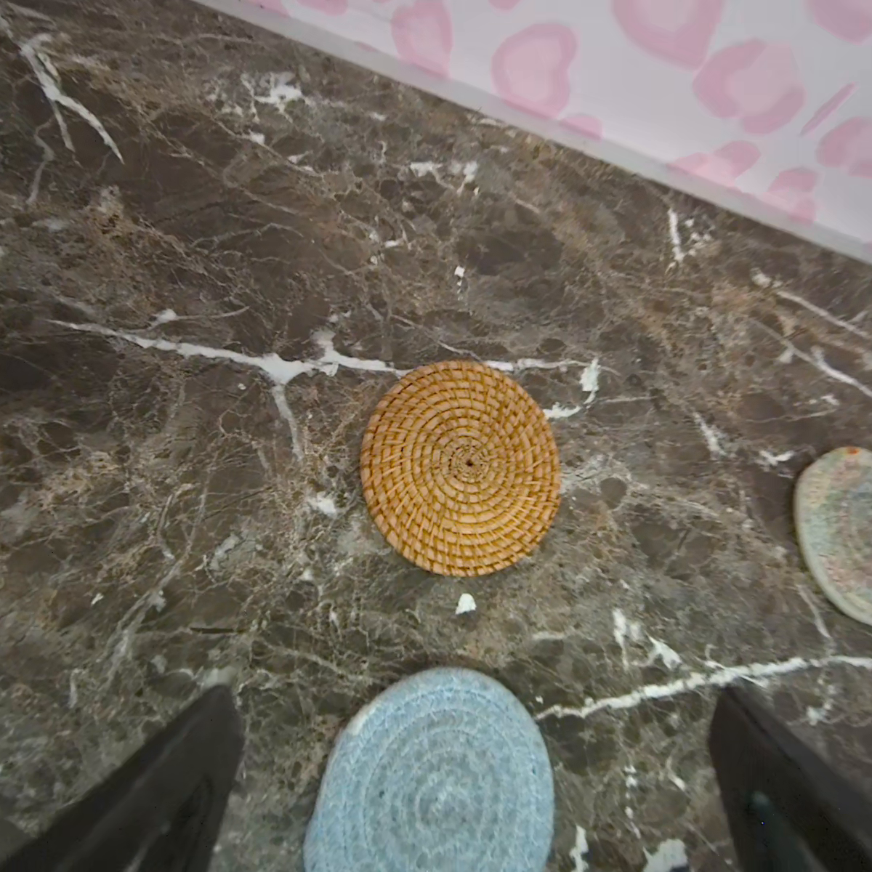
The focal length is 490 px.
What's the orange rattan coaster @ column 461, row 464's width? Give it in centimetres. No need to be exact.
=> 10
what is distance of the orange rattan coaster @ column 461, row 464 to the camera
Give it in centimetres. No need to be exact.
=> 25
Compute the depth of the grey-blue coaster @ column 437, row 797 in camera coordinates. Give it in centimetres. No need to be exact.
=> 21
